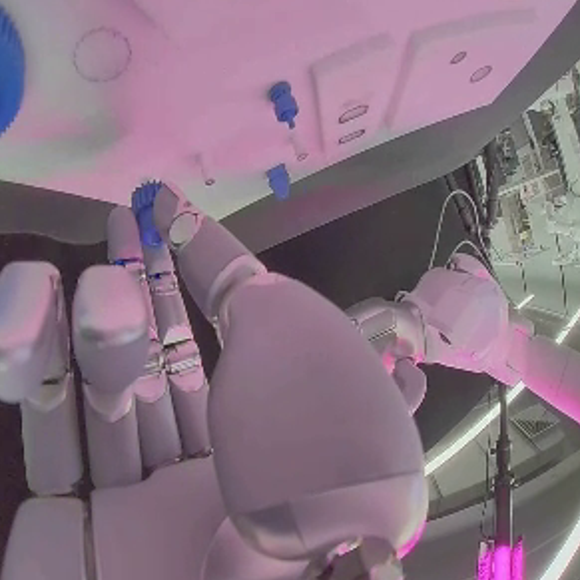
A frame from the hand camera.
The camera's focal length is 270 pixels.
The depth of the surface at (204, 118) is 14 cm.
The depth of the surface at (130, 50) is 8 cm.
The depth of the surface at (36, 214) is 13 cm.
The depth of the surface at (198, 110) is 13 cm.
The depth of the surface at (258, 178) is 26 cm.
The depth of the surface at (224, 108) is 14 cm.
